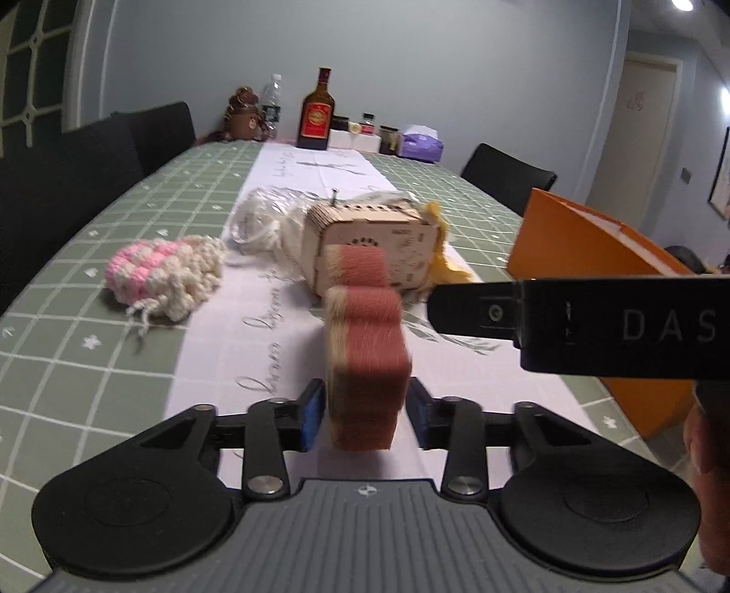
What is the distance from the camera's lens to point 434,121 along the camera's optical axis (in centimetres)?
109.5

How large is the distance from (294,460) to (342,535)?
0.12 m

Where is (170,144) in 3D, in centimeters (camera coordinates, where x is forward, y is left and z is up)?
(64.4, 46.7, 38.0)

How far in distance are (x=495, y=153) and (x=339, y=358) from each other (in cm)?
102.2

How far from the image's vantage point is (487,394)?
8.97 inches

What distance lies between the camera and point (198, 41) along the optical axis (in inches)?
29.38

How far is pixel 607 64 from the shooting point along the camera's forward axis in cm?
98.8

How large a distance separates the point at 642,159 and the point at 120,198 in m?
2.93

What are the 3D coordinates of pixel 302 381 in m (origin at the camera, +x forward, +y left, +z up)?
(0.208, 0.041, -0.048)

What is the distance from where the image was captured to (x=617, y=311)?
68 millimetres

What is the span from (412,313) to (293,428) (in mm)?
213

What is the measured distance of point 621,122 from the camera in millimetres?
1881

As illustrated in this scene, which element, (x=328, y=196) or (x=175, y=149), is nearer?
(x=328, y=196)

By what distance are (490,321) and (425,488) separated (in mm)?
57

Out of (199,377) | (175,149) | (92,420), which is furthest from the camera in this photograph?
(175,149)

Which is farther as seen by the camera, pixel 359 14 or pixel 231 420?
pixel 359 14

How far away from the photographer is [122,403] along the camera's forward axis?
15.5cm

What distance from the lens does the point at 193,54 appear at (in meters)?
0.77

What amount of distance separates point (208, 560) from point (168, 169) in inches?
27.83

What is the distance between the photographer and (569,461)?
0.195 ft

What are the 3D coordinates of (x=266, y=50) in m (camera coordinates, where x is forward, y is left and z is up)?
(0.831, 0.326, 0.815)

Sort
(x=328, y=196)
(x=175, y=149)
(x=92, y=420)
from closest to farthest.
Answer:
(x=92, y=420)
(x=328, y=196)
(x=175, y=149)

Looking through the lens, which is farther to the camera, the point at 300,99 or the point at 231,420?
the point at 300,99
